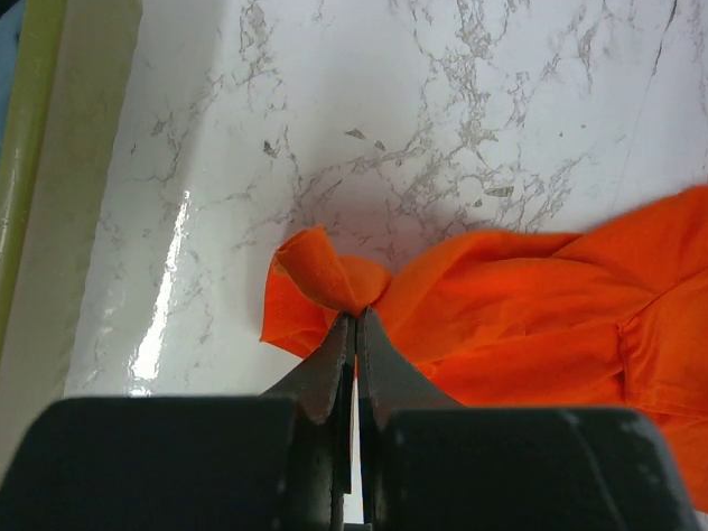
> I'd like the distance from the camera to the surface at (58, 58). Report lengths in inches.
5.2
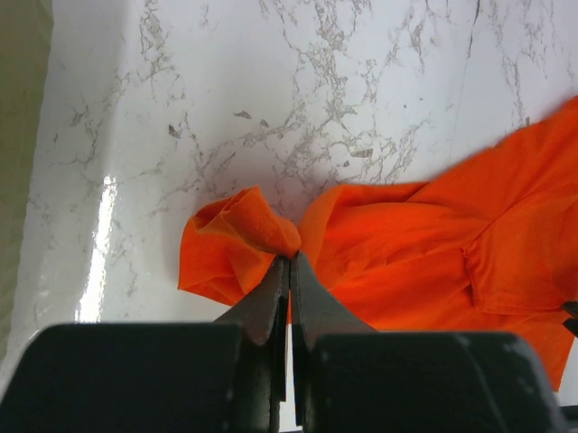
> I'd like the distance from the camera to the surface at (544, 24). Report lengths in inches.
16.9
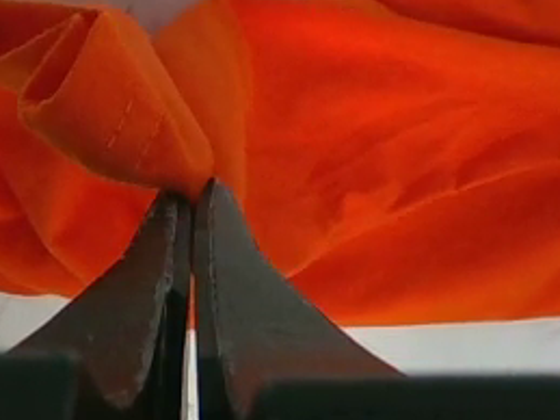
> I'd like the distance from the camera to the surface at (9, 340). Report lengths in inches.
12.2
